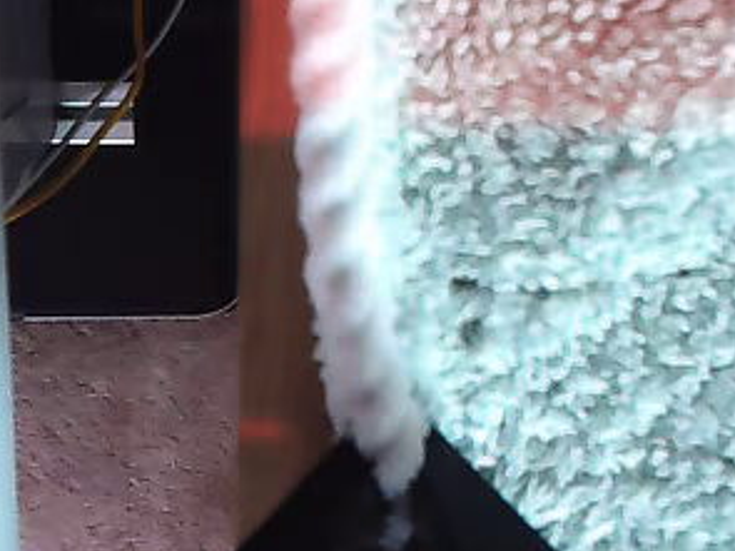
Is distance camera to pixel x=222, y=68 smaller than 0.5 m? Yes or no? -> no
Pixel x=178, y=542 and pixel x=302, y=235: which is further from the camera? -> pixel x=178, y=542
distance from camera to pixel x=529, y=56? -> ~0.121 m
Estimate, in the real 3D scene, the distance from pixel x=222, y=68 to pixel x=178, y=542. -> ~0.505 m
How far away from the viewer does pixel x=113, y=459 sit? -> ~1.033 m
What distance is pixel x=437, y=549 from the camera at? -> ~0.103 m
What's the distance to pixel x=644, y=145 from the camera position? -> ~0.123 m
